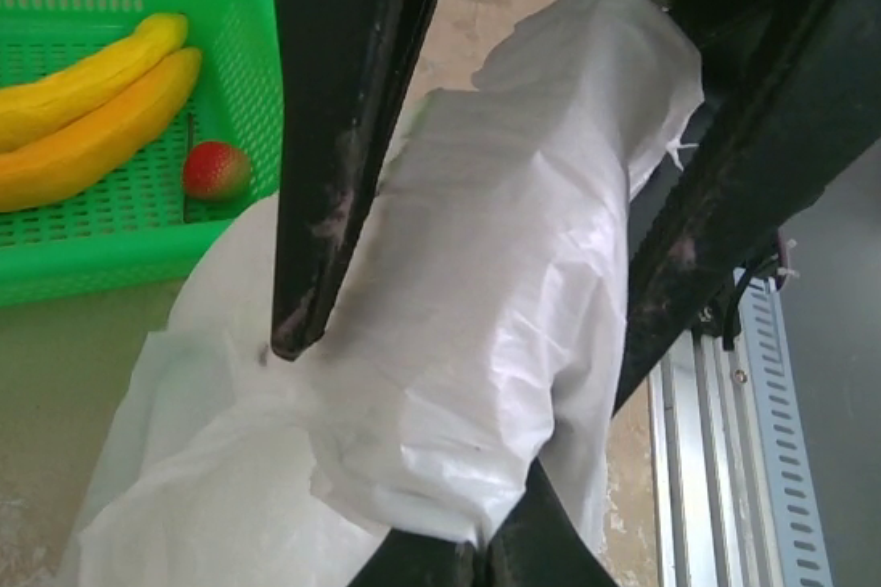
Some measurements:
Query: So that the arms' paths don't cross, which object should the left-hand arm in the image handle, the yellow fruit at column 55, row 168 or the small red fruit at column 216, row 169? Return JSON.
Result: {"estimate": "the yellow fruit"}
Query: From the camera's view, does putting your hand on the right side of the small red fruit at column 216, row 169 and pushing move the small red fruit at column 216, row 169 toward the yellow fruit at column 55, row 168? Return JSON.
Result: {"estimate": "yes"}
